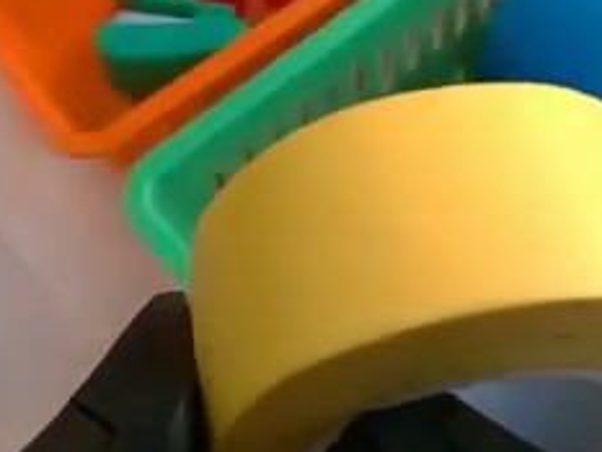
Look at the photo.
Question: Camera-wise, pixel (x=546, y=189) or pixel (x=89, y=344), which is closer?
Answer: Pixel (x=546, y=189)

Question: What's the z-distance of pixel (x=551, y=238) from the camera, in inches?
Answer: 2.7 inches

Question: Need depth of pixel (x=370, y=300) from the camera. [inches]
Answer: 2.7 inches

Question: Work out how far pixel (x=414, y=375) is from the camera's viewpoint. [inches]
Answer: 2.8 inches

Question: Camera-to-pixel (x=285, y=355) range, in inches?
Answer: 2.7 inches

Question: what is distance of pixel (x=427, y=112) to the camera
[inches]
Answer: 3.1 inches

